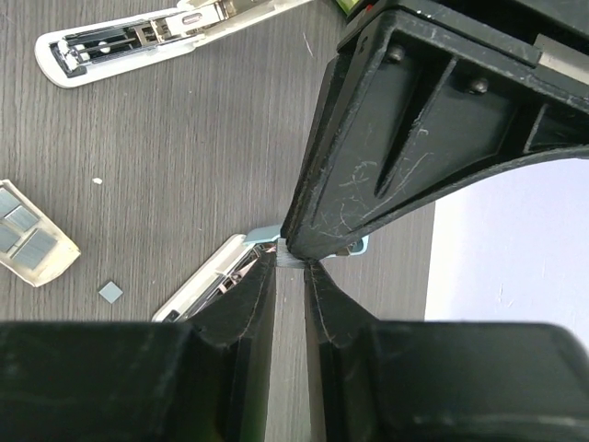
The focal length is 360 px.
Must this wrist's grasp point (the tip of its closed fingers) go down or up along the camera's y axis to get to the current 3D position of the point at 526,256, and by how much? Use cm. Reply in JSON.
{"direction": "down", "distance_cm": 3.5}

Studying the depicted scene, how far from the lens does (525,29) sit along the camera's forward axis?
98 mm

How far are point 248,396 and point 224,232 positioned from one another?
0.819 feet

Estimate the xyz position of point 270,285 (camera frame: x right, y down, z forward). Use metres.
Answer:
(-0.008, 0.020, 0.110)

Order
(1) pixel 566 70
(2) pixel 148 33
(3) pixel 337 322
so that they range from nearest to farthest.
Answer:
(3) pixel 337 322
(1) pixel 566 70
(2) pixel 148 33

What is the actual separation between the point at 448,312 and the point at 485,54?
23.08 inches

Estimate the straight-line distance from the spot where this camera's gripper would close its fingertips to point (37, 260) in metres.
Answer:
0.153

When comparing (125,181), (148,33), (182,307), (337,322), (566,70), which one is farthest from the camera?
(182,307)

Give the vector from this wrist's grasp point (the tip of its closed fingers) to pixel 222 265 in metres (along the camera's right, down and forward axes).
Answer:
(-0.056, 0.018, 0.138)

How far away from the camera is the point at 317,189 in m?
0.114

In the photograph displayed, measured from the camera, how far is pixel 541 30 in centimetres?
9.8

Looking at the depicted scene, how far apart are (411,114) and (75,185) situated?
0.210m

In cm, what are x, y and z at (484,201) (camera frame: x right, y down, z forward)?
(30.2, -3.1, 57.3)

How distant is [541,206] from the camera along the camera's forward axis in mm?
521

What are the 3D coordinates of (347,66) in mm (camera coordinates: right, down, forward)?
(20, -60, 141)

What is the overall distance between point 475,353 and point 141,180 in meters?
0.257

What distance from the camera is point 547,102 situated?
0.105 metres

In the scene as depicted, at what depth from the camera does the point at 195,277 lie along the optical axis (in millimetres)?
281

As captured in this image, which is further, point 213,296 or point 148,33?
point 213,296

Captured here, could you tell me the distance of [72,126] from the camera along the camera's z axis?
0.221 metres

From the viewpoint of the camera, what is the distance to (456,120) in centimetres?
11.0

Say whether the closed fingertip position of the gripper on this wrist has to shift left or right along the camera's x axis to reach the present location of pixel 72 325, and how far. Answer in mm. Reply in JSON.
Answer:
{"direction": "left", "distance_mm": 18}

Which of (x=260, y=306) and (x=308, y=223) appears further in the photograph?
(x=308, y=223)

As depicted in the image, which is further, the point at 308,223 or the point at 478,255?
the point at 478,255

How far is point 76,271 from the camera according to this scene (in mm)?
229

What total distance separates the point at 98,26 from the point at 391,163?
0.214 meters

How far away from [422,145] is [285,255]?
6.2 centimetres
